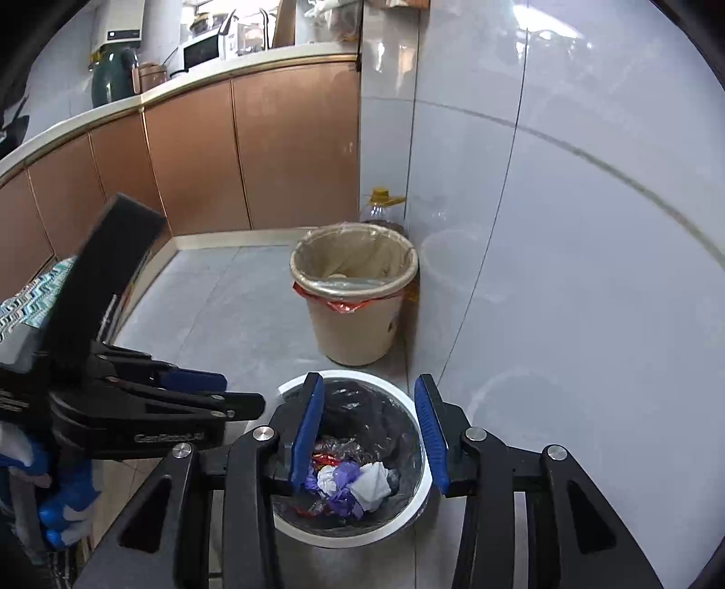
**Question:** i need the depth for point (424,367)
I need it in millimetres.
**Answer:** 497

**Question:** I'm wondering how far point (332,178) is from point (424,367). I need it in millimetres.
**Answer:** 745

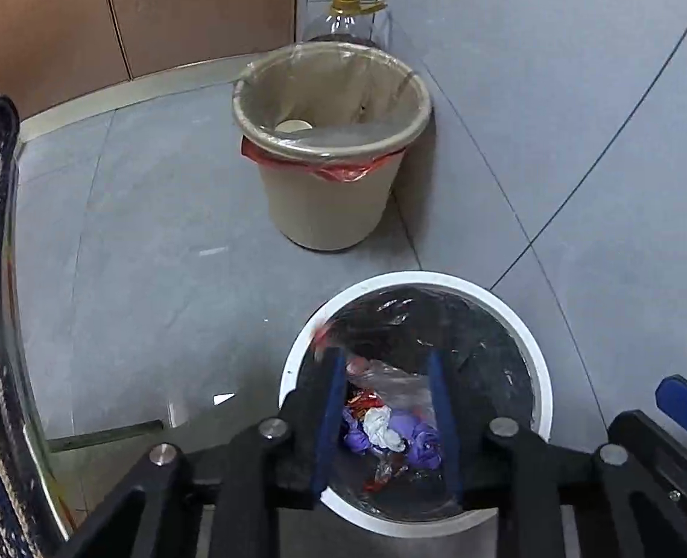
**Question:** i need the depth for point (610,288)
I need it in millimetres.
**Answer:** 233

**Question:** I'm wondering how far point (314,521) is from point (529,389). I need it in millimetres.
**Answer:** 363

